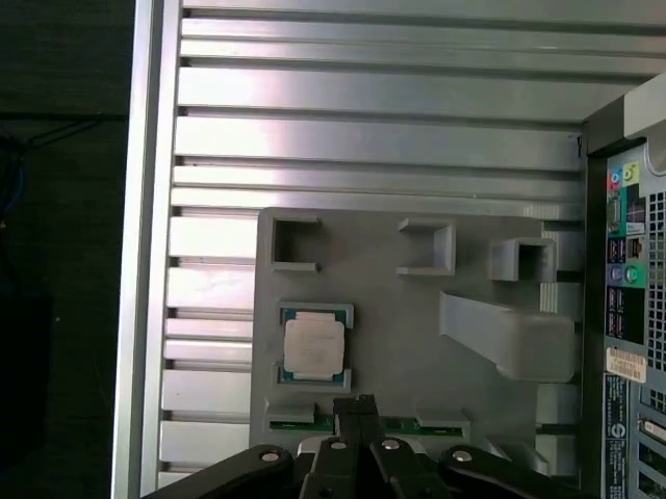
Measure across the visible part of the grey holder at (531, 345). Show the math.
Physical size ≈ 2.9 cm
Edge pixels: (499, 371), (512, 308)
Size in the image = √((512 - 499)² + (371 - 308)²) = 64 px
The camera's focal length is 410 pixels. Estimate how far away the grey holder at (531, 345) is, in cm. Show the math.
Depth = focal length · physical size / size in the image = 410 · 2.9 / 64 = 18.6 cm
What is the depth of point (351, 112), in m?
0.327
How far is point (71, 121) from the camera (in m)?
1.073
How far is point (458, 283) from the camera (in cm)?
31.6
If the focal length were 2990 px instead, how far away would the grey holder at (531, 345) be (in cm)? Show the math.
Depth = focal length · physical size / size in the image = 2990 · 2.9 / 64 = 135.5 cm
